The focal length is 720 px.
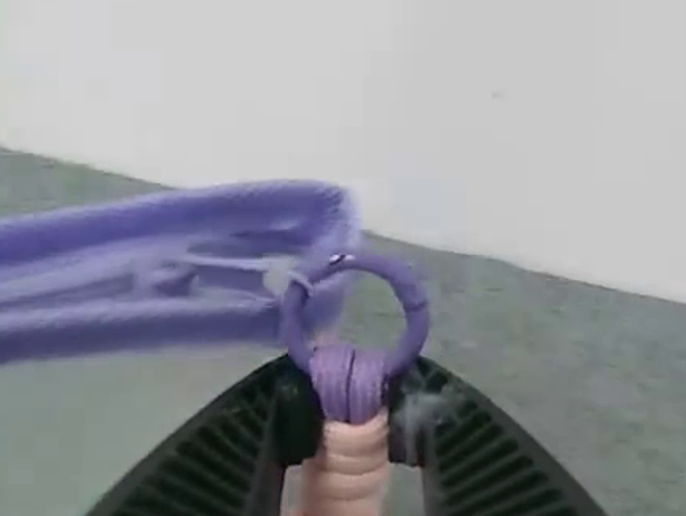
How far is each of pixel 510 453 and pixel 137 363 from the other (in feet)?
1.056

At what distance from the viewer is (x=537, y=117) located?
0.486 metres

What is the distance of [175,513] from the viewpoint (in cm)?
8.8

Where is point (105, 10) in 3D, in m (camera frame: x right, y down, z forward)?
(-0.157, -0.165, 0.487)

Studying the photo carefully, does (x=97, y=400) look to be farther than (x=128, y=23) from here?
No

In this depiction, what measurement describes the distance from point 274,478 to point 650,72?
44.5cm

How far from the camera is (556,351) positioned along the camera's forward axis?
0.462m

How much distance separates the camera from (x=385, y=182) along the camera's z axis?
0.527 metres

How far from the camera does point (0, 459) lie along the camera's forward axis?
332 mm

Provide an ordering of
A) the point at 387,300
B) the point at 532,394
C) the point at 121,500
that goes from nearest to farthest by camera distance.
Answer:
the point at 121,500, the point at 532,394, the point at 387,300

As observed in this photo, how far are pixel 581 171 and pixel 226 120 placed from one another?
25.7 cm

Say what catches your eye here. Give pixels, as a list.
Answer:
- slider ring (360,301)

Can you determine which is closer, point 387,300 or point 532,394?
point 532,394

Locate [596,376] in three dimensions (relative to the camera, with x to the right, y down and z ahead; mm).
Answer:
(161, 76, 448)

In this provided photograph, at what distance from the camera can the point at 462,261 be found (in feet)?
1.739

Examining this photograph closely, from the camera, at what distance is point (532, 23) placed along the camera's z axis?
17.89 inches

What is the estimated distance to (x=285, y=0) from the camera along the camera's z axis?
46.9 cm

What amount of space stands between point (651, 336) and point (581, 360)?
74mm
